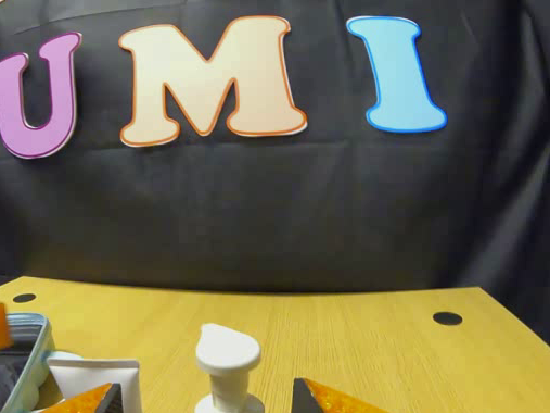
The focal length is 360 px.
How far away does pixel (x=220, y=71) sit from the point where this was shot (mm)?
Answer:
646 millimetres
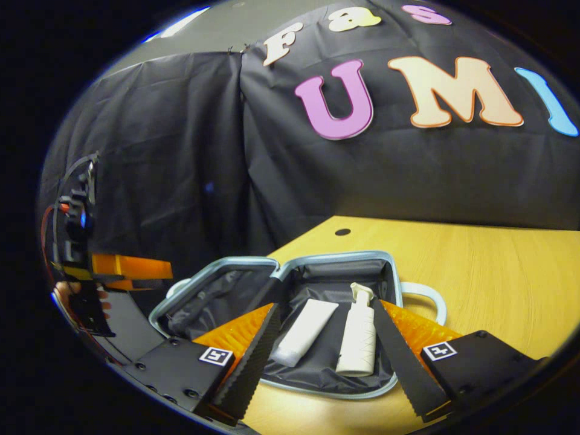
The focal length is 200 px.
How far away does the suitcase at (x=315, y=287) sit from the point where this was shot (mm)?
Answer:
372 millimetres
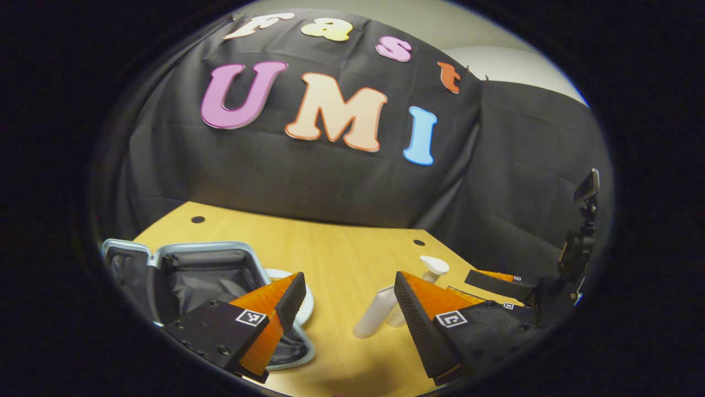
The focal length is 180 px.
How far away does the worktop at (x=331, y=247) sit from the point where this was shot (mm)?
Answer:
494 millimetres
